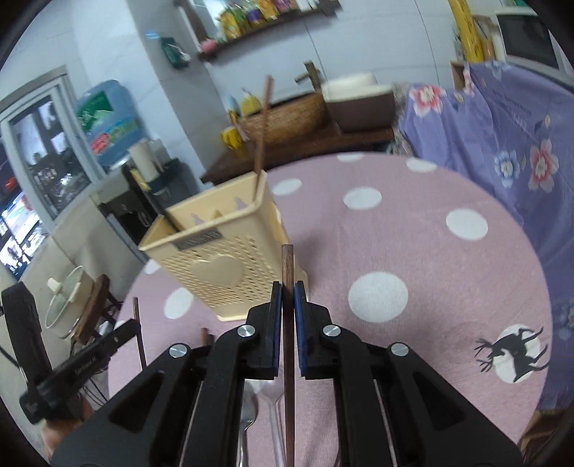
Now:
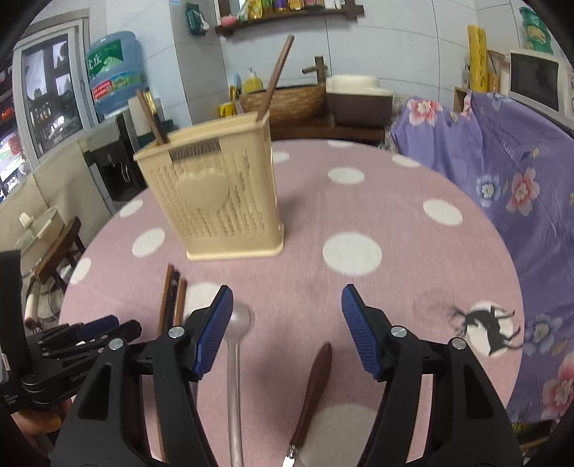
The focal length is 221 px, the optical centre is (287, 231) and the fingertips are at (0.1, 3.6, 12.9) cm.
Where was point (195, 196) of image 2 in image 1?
[211, 276]
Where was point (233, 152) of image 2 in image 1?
[236, 236]
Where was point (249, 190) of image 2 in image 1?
[262, 265]
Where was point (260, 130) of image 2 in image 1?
[258, 212]
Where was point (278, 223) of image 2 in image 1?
[301, 275]
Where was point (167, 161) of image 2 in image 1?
[174, 251]
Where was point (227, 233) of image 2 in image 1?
[252, 300]
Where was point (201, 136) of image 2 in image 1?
[200, 227]
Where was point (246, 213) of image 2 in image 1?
[265, 283]
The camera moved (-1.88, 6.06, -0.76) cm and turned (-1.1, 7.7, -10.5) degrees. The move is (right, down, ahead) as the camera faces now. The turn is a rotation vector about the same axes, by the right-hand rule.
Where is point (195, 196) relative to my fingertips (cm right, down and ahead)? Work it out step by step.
In image 1: (211, 276)
Lens distortion: too large to triangulate
Estimated depth ≈ 21.0 cm
Right of the camera ≈ -9.4 cm
Down from the camera ≈ -3.6 cm
From the fingertips = (right, down, depth) − fingertips = (-9.4, -3.6, 21.0) − (0.1, 3.6, 12.9) = (-9.5, -7.2, 8.1) cm
If I closed now, would that point be between the fingertips? no
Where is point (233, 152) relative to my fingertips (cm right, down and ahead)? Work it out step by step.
In image 1: (236, 236)
Lens distortion: too large to triangulate
Estimated depth ≈ 18.0 cm
Right of the camera ≈ -4.8 cm
Down from the camera ≈ -7.0 cm
From the fingertips = (right, down, depth) − fingertips = (-4.8, -7.0, 18.0) − (0.1, 3.6, 12.9) = (-4.9, -10.6, 5.1) cm
If I closed now, would that point be between the fingertips? no
